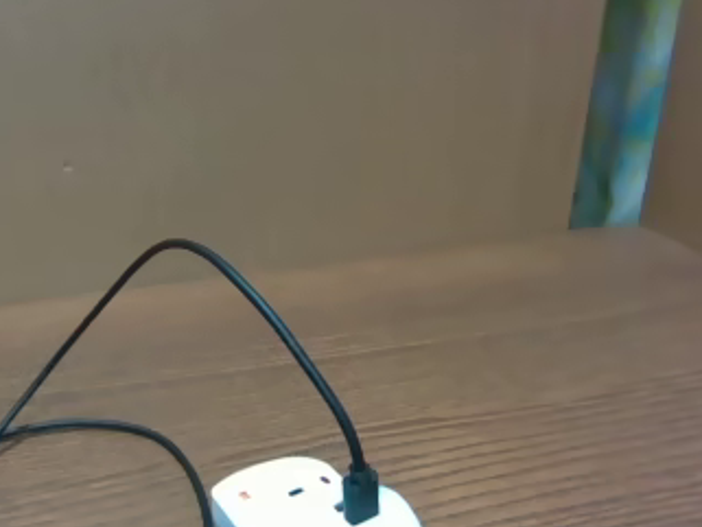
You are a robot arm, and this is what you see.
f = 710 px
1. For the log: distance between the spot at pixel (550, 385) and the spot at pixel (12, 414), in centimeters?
34.2
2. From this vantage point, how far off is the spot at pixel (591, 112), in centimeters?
71.7
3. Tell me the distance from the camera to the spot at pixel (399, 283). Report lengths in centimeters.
62.5
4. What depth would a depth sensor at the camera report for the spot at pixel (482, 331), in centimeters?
54.8
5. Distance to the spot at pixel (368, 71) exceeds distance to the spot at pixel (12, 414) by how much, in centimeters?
21.6
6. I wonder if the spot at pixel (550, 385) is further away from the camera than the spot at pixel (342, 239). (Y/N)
N
